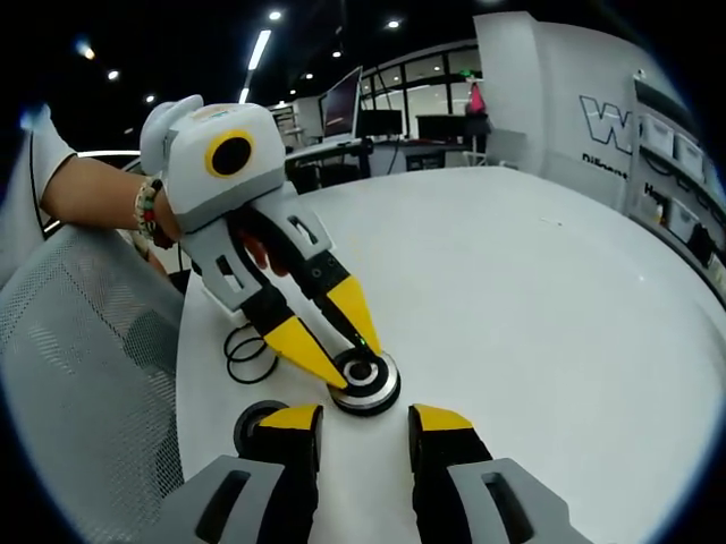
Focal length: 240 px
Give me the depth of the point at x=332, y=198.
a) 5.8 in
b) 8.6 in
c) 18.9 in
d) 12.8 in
c) 18.9 in
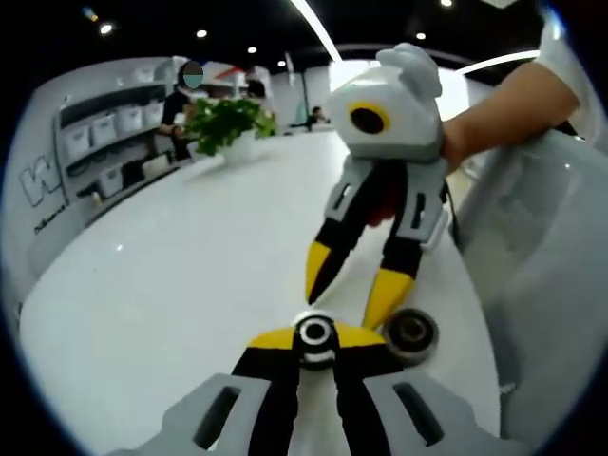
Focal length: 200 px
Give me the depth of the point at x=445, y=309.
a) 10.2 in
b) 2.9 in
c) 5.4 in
c) 5.4 in
